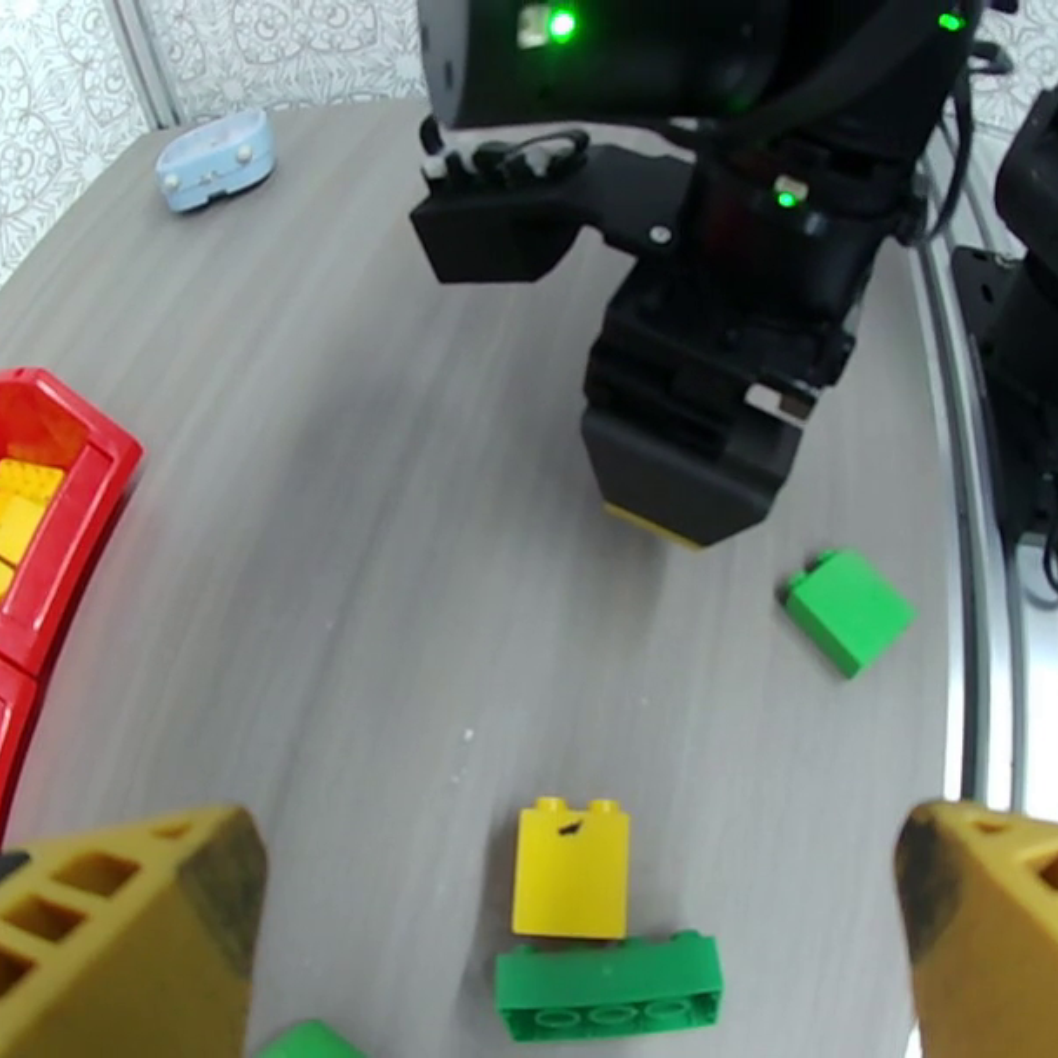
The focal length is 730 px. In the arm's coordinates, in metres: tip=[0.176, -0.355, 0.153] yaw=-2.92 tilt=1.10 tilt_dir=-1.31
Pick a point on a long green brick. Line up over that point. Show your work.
Long green brick: pixel (608, 989)
Going straight down, the gripper lands at: (601, 910)
Error right in the picture ≈ 0.002 m
Error up in the picture ≈ -0.025 m
Picture right, in the arm's axes = (cos(yaw), sin(yaw)) = (cos(-2.92), sin(-2.92)) = (-0.976, -0.220)
Picture up, in the arm's axes = (-sin(yaw), cos(yaw)) = (0.220, -0.976)
Move = error right * picture right + error up * picture up = 0.002 * (-0.976, -0.220) + (-0.025) * (0.220, -0.976) = (-0.007, 0.024) m
Target = tip + move = (0.176, -0.355) + (-0.007, 0.024) = (0.169, -0.331) m
Distance to move = sqrt((-0.007)^2 + 0.024^2) = 0.025 m
Lined up before moving (within 0.02 m)? 0.025 >= 0.02, so no
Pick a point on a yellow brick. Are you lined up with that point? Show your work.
Yellow brick: pixel (569, 867)
Going straight down, the gripper lands at: (601, 910)
Error right in the picture ≈ -0.008 m
Error up in the picture ≈ 0.013 m
Picture right, in the arm's axes = (cos(yaw), sin(yaw)) = (cos(-2.92), sin(-2.92)) = (-0.976, -0.220)
Picture up, in the arm's axes = (-sin(yaw), cos(yaw)) = (0.220, -0.976)
Move = error right * picture right + error up * picture up = -0.008 * (-0.976, -0.220) + 0.013 * (0.220, -0.976) = (0.011, -0.011) m
Target = tip + move = (0.176, -0.355) + (0.011, -0.011) = (0.187, -0.366) m
Distance to move = sqrt(0.011^2 + (-0.011)^2) = 0.016 m
Lined up (within 0.02 m)? 0.016 < 0.02, so yes
